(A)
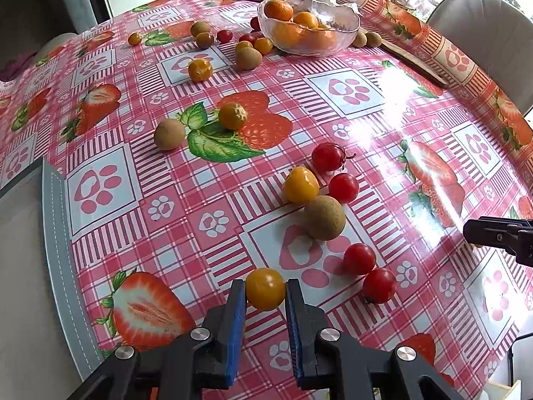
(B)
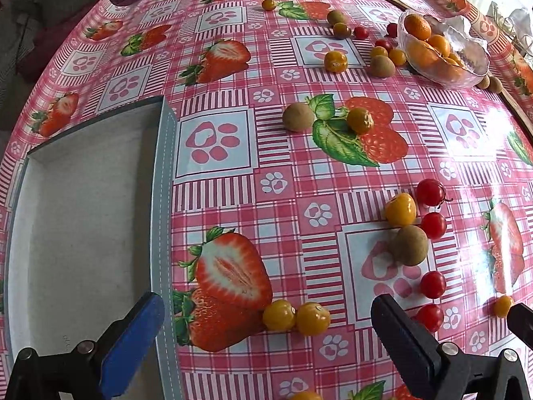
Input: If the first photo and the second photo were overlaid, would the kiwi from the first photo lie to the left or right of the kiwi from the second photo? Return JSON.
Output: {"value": "left"}
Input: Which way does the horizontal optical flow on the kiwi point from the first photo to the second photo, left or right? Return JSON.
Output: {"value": "right"}
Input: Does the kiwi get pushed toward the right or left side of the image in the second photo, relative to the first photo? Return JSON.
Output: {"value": "right"}
